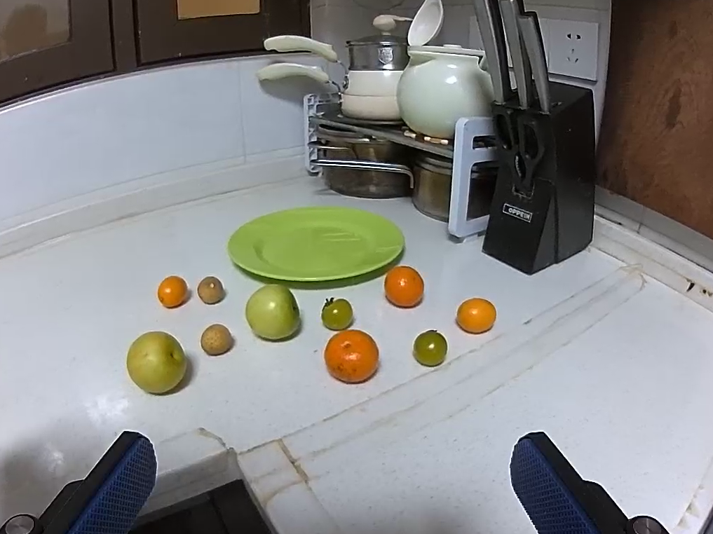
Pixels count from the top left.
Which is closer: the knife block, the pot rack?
knife block

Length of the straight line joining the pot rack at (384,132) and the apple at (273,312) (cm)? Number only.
37.8

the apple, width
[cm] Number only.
4.8

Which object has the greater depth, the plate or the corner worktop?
plate

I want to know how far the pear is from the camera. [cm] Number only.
31.2

